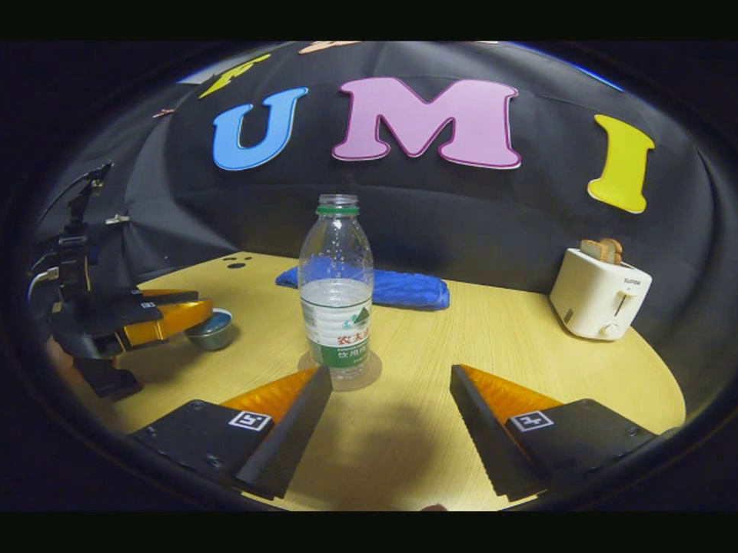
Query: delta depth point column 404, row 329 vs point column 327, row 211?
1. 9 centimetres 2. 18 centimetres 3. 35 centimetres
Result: 2.
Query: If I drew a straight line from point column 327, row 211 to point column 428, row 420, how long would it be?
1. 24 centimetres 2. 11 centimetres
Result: 1.
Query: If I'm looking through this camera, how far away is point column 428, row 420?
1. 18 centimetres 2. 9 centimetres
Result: 1.
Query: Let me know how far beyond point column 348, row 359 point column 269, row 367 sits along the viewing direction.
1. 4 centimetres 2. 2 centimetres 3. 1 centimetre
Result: 1.
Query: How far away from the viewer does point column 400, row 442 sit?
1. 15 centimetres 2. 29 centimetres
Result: 1.
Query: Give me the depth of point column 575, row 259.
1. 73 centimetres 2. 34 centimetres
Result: 2.
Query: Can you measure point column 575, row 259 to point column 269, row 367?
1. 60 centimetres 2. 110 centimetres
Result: 1.
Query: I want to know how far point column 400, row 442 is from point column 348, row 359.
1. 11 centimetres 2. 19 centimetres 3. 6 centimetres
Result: 1.
